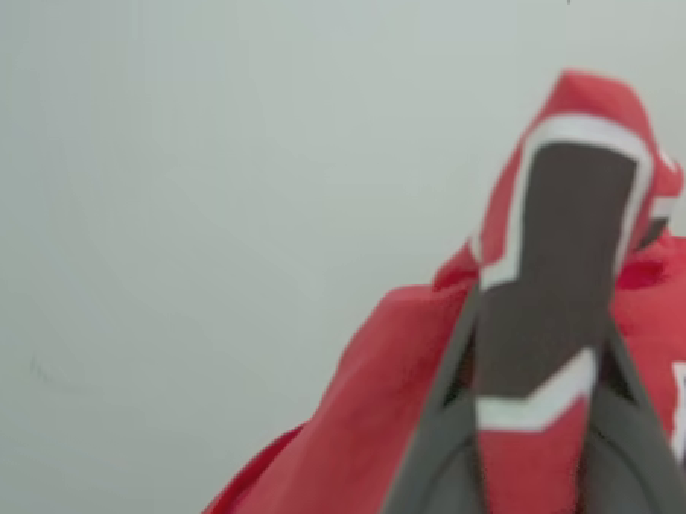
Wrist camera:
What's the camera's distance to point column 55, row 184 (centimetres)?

48.6 cm.

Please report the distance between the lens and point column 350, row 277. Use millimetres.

591 mm.

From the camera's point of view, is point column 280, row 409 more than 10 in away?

Yep.

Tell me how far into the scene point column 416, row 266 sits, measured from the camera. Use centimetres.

60.7 cm.

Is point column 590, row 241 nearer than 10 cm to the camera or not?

Yep.

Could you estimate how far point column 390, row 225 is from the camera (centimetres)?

58.5 cm.

